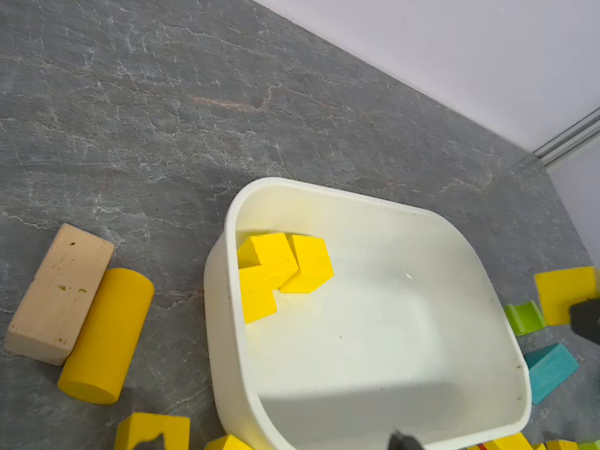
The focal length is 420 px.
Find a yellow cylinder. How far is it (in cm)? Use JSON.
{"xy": [98, 362], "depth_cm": 20.4}
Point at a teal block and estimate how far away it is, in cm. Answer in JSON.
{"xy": [551, 362], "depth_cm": 41.2}
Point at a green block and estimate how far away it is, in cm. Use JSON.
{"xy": [526, 318], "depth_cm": 44.1}
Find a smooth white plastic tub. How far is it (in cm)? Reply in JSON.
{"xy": [376, 354], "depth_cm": 33.6}
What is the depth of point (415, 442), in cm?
8.9
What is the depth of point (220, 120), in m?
0.373
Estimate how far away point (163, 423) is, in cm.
20.4
